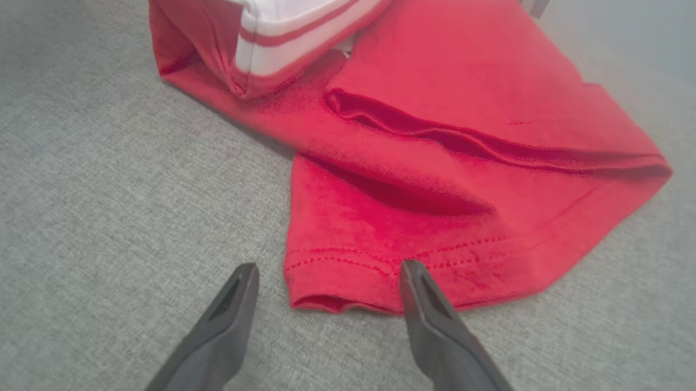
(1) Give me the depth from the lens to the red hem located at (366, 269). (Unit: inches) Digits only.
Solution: 4.2
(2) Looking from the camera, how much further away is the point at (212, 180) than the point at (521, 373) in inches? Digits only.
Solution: 1.0
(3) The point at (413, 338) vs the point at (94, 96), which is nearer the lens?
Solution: point at (413, 338)
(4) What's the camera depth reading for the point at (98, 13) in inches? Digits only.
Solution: 7.2
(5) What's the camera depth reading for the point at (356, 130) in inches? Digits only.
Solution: 5.4
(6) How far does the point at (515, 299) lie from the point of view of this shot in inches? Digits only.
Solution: 4.4
